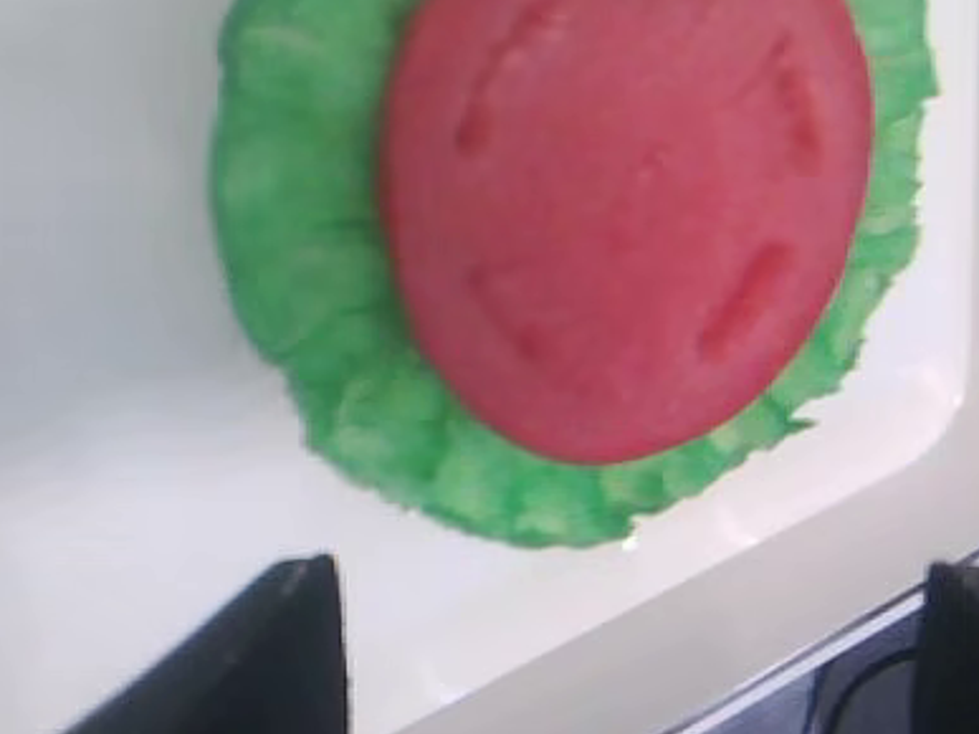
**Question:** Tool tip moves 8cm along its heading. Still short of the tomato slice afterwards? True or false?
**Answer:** false

